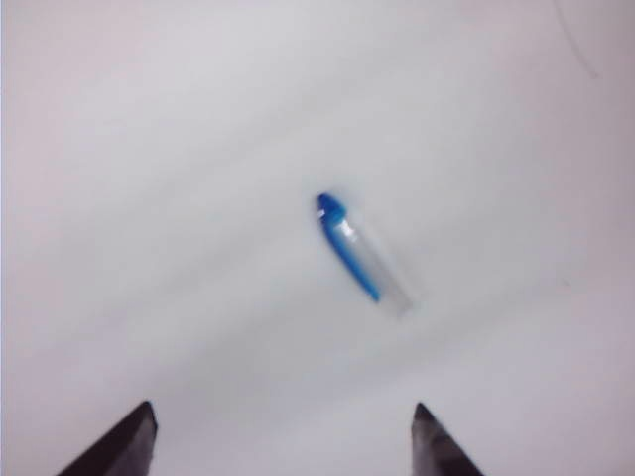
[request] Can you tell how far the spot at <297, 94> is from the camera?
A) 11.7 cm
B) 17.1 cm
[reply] B
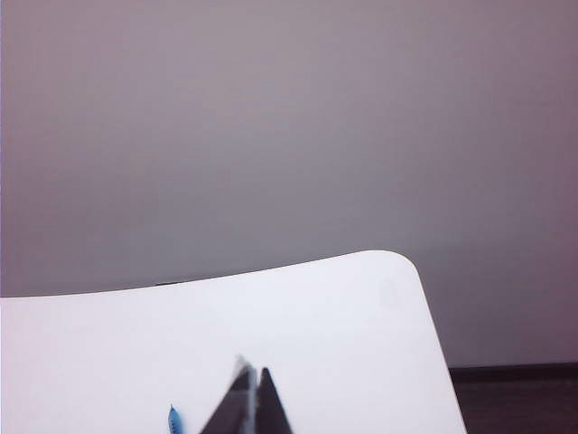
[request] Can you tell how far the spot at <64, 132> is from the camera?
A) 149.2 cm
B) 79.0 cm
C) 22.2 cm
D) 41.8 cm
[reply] B
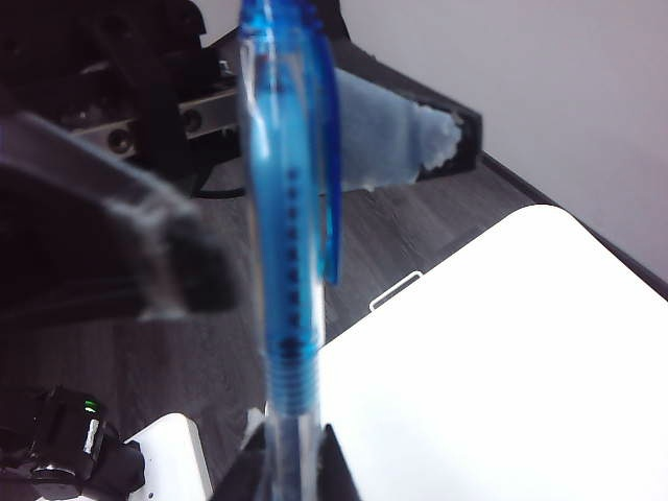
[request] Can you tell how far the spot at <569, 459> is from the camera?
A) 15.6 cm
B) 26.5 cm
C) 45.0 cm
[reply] C
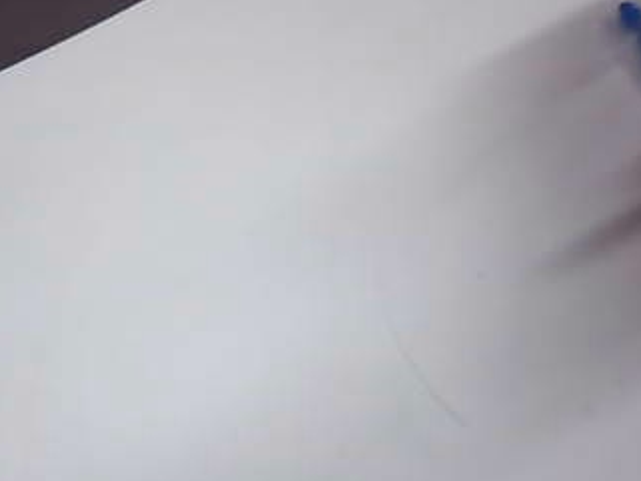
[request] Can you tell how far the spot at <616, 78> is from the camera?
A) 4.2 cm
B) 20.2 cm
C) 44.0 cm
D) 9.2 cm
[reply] C
